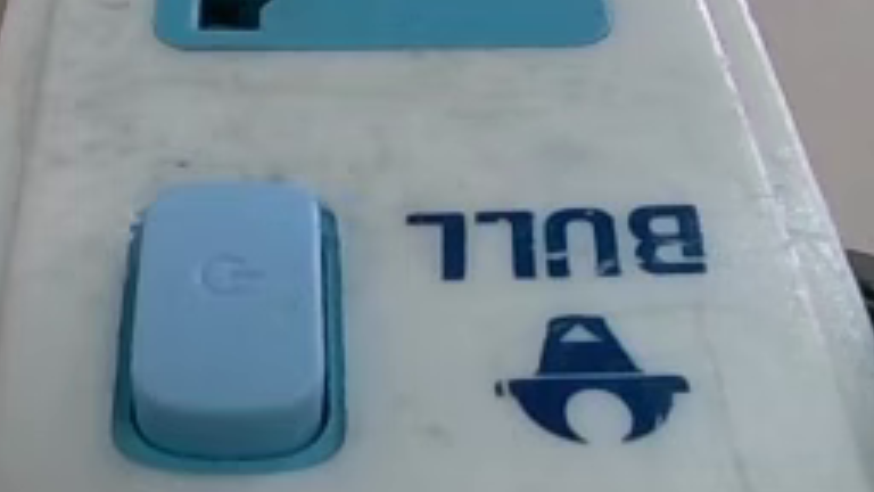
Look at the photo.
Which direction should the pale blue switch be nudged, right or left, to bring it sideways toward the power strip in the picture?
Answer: Right
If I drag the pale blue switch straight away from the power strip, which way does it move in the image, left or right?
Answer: Left
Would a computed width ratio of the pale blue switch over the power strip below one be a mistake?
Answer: No
